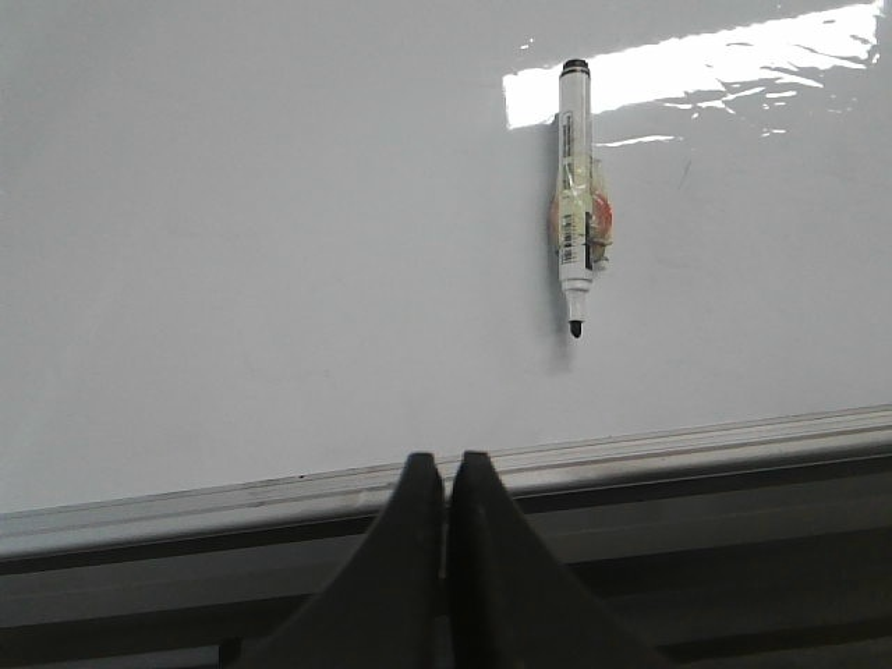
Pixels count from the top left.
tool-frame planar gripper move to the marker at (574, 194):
right by 2.5 inches and up by 0.3 inches
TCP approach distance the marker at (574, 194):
8.7 inches
